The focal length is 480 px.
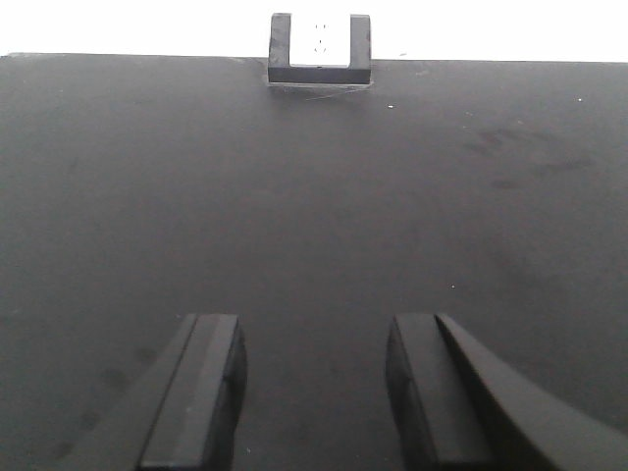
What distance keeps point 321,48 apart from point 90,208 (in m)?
0.389

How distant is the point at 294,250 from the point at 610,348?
0.259 meters

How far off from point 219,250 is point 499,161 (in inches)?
12.95

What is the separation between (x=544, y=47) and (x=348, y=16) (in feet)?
1.004

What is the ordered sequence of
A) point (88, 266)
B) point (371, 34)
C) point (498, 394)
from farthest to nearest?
point (371, 34) > point (88, 266) > point (498, 394)

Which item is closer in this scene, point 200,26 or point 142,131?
point 142,131

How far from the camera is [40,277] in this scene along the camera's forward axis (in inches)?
16.36

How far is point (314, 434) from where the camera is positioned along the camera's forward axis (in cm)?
31.4

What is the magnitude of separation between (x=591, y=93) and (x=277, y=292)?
1.805 feet

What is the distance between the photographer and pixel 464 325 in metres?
0.378

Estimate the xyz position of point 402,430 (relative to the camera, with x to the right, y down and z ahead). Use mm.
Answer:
(18, 42, 97)

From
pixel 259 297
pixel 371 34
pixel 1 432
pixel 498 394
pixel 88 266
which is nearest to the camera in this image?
pixel 498 394

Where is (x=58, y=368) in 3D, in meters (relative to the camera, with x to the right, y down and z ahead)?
(-0.182, 0.106, 0.350)

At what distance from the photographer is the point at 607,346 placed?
1.192ft

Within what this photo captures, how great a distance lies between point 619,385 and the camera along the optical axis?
1.116 feet

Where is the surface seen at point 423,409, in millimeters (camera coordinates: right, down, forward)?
(19, 33, 86)

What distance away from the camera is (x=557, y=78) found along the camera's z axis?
0.714 m

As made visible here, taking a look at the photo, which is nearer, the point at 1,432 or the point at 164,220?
the point at 1,432

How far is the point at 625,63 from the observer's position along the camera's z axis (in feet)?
2.468

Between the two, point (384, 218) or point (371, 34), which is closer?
point (384, 218)

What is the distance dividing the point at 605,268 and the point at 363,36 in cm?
44.9

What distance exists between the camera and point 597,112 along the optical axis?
2.087 feet

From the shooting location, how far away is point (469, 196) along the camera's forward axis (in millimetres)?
502
